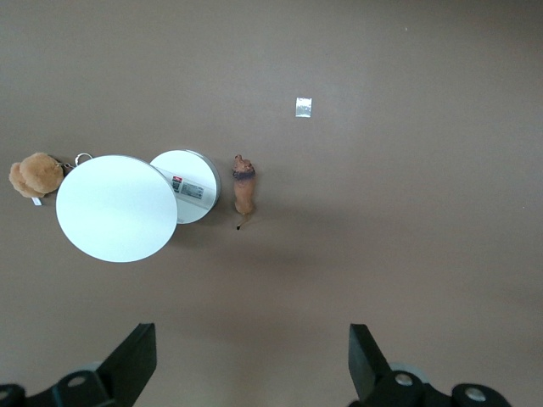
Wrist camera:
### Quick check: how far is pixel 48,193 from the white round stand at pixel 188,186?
25.0 centimetres

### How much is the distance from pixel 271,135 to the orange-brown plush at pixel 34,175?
37.6 centimetres

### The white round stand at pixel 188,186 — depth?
52.6 centimetres

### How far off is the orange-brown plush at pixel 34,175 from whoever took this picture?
50.5 centimetres

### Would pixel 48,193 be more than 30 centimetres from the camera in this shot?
yes

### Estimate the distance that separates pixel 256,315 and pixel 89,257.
31.6 centimetres

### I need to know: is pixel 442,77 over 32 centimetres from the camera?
yes

